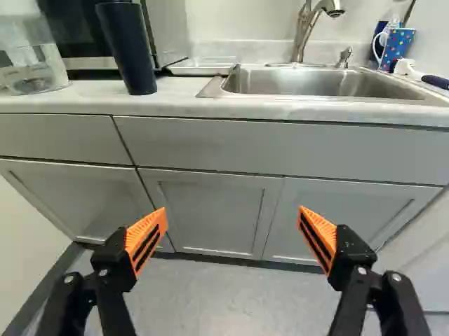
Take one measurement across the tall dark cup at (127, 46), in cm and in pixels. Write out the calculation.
True size: about 8.2 cm
Opposite edges: (111, 52), (147, 40)
Size in pixels = sqrt((147 - 111)^2 + (52 - 40)^2) = 38 px
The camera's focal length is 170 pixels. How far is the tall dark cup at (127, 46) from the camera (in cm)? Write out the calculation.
Distance from the camera = focal length * true size / size in pixels = 170 * 8.2 / 38 = 36.7 cm
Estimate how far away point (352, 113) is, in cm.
35.7
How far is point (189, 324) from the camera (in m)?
0.75
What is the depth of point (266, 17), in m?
0.72
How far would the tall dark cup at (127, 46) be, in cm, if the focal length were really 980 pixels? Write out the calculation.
Distance from the camera = focal length * true size / size in pixels = 980 * 8.2 / 38 = 211.5 cm
